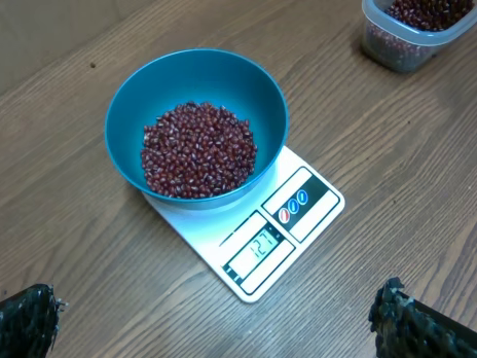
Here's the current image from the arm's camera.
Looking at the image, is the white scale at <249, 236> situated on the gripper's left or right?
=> right
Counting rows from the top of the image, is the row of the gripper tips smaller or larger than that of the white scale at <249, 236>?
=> larger
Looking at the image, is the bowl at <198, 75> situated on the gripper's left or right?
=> left
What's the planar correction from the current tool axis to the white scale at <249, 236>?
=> right: 0.030 meters, then down: 0.121 meters
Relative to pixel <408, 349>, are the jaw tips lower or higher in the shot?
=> higher
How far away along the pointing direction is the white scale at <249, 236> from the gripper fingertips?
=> 0.209 meters
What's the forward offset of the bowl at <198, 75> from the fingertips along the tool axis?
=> 0.303 meters
